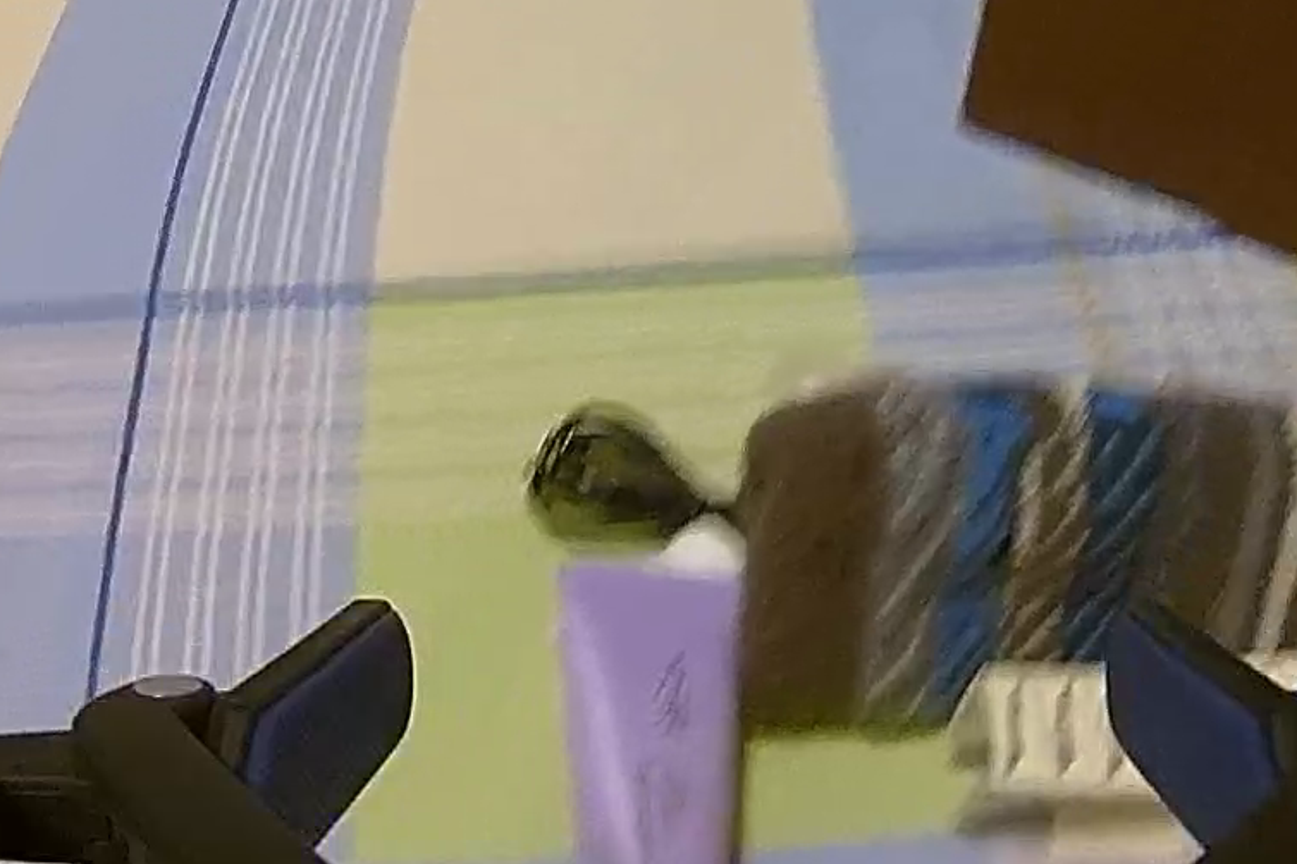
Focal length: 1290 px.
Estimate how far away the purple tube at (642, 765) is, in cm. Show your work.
Real size ~ 3.6 cm
Edge pixels: (570, 765), (737, 765)
Size in pixels = 737 - 570 = 167 px
Depth = focal length * real size / size in pixels = 1290 * 3.6 / 167 = 27.8 cm
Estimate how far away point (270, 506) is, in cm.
32.9
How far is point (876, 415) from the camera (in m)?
0.26
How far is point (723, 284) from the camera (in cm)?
38.3
